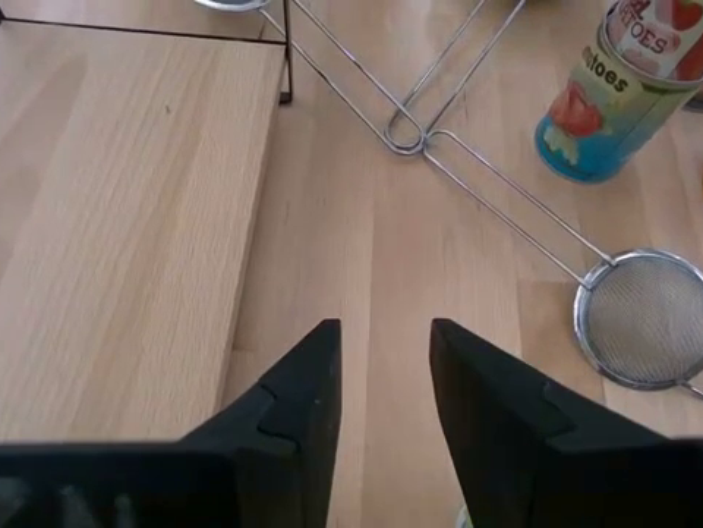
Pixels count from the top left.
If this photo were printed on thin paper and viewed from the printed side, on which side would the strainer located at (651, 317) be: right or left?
Right
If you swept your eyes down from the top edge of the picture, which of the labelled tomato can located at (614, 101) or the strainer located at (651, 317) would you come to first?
The labelled tomato can
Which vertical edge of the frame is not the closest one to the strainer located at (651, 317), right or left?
Left
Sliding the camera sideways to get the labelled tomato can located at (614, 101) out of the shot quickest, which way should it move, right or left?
Left
